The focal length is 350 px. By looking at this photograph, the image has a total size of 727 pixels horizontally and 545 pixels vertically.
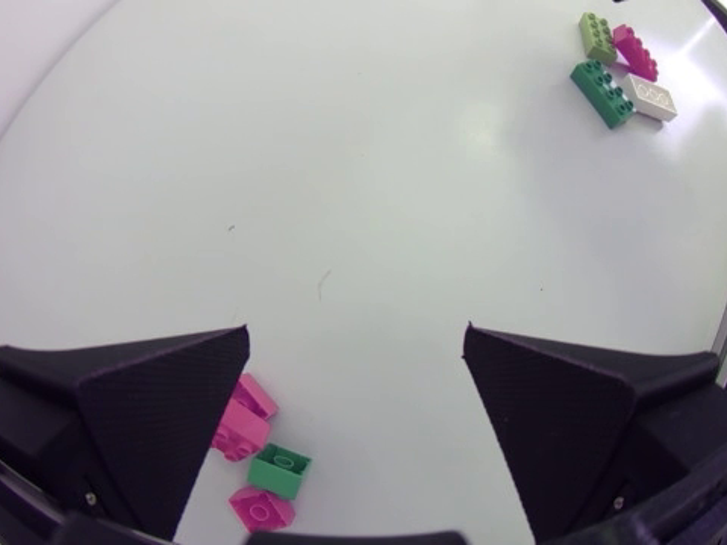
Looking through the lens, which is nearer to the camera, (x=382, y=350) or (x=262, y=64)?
(x=382, y=350)

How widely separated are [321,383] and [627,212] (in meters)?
0.267

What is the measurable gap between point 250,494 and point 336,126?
0.863 ft

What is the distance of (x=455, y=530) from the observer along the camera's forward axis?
189 mm

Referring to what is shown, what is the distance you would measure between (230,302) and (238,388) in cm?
6.1

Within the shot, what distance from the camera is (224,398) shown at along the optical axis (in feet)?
0.308

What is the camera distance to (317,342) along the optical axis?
0.215 meters

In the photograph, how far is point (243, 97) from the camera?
24.7cm

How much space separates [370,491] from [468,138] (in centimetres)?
25.7

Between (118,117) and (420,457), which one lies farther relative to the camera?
(118,117)

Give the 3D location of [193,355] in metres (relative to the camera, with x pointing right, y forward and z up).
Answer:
(-0.042, 0.076, -0.021)

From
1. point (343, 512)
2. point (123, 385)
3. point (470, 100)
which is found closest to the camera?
point (123, 385)

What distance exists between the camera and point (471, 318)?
0.212 metres

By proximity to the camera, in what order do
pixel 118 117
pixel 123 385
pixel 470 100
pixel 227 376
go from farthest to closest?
1. pixel 118 117
2. pixel 470 100
3. pixel 227 376
4. pixel 123 385

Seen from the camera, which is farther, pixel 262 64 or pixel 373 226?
pixel 262 64

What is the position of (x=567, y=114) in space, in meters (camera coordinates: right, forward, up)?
(0.174, 0.231, 0.129)

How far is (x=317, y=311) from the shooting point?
0.716 feet

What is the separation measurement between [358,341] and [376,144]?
13.6 centimetres

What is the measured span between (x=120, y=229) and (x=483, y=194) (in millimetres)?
289

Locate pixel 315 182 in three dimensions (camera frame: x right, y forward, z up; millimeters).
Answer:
(-33, 232, 62)

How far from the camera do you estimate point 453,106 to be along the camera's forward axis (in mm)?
236

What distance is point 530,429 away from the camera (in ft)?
0.234

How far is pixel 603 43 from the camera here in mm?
222
